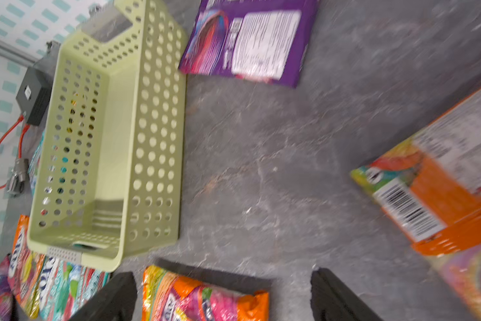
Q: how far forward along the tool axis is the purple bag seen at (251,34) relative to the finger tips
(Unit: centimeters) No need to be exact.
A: In the gripper's forward direction, the gap from the tips to the purple bag seen at (251,34) measures 20 centimeters.
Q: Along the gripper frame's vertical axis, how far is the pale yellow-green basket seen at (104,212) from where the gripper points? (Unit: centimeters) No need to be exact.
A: The TCP, moving up or down in the gripper frame to center on the pale yellow-green basket seen at (104,212), needs to go 13 centimeters down.
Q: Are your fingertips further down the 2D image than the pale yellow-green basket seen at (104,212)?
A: Yes.
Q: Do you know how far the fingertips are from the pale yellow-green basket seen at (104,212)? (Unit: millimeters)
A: Measured at the fingertips, my distance to the pale yellow-green basket seen at (104,212) is 316 millimeters.
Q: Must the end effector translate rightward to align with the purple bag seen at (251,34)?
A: yes
